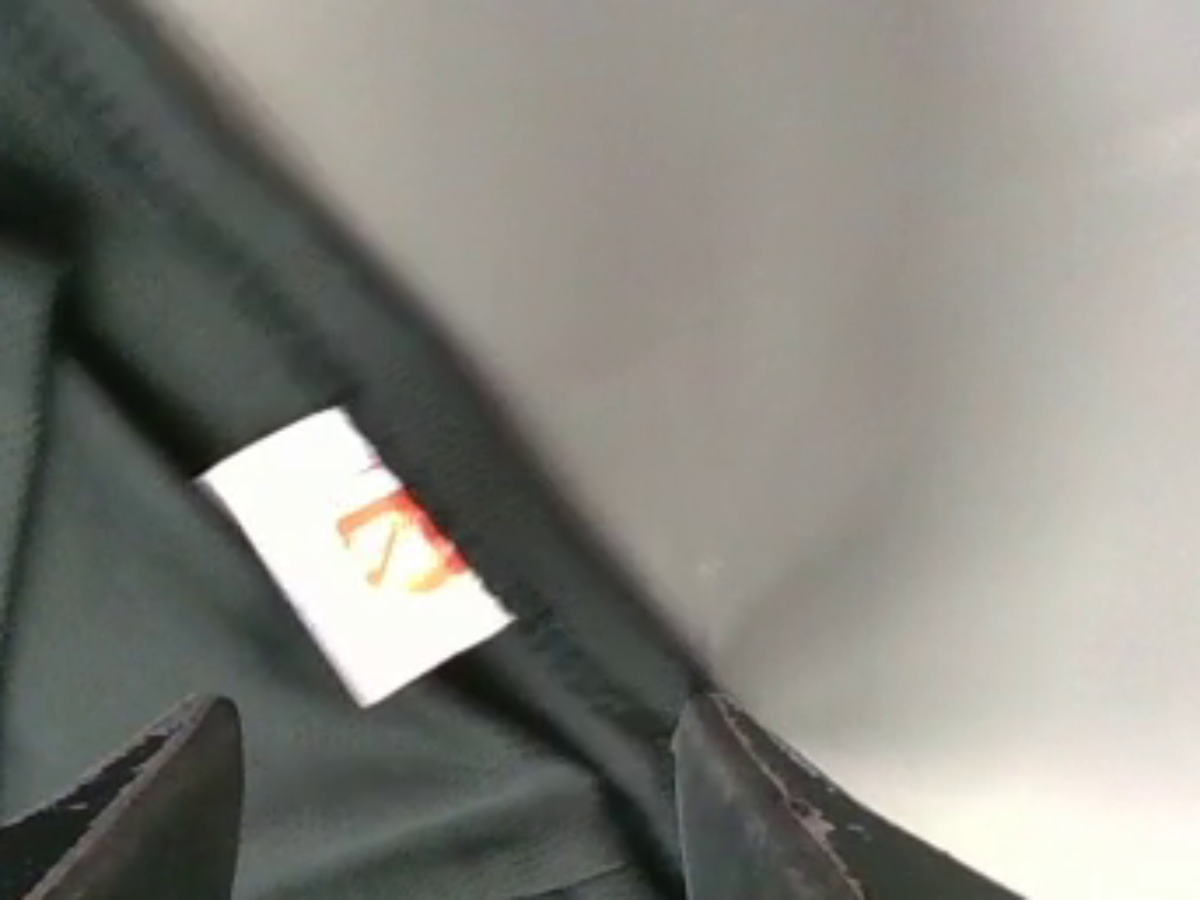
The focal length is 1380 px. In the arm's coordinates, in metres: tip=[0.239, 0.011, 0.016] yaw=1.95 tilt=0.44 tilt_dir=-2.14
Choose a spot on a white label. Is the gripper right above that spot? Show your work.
White label: pixel (362, 551)
Going straight down, the gripper lands at: (470, 697)
Gap right in the picture: about -0.011 m
Gap up in the picture: about 0.017 m
Picture right, in the arm's axes = (cos(yaw), sin(yaw)) = (cos(1.95), sin(1.95)) = (-0.370, 0.929)
Picture up, in the arm's axes = (-sin(yaw), cos(yaw)) = (-0.929, -0.370)
Move = gap right * picture right + gap up * picture up = -0.011 * (-0.370, 0.929) + 0.017 * (-0.929, -0.370) = (-0.012, -0.017) m
New position = tip + move = (0.239, 0.011) + (-0.012, -0.017) = (0.227, -0.006) m
Length of the move = sqrt((-0.012)^2 + (-0.017)^2) = 0.021 m
Lined up (within 0.02 m)? 0.021 >= 0.02, so no
